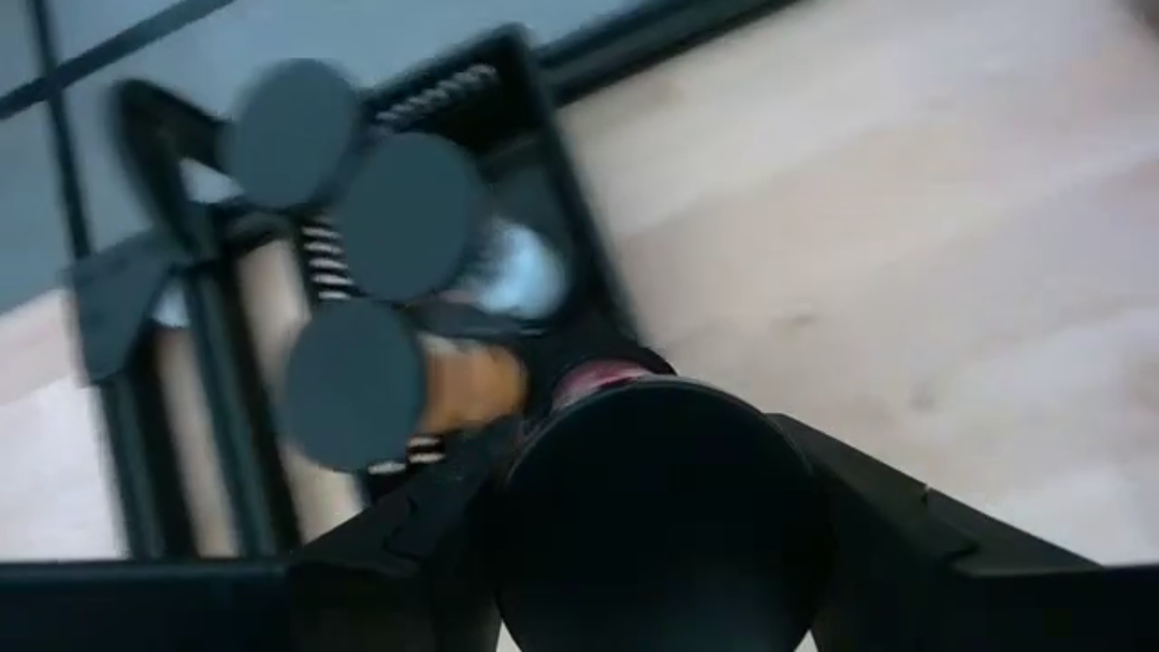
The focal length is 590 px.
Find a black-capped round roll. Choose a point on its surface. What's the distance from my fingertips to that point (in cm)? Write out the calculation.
Where the fingertips would meet: at (638, 435), depth: about 11.0 cm
Black-capped round roll: at (355, 364), depth: about 15.6 cm
Ahead = object depth - fingertip depth = 15.6 - 11.0 = 4.6 cm
Right of the fingertips: about -7.1 cm
Down from the fingertips: about -1.1 cm
Total distance = sqrt(ahead^2 + right^2 + down^2) = sqrt(4.6^2 + (-7.1)^2 + (-1.1)^2) = 8.5 cm
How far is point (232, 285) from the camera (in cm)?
28.1
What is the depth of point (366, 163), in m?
0.159
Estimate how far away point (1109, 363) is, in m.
0.205
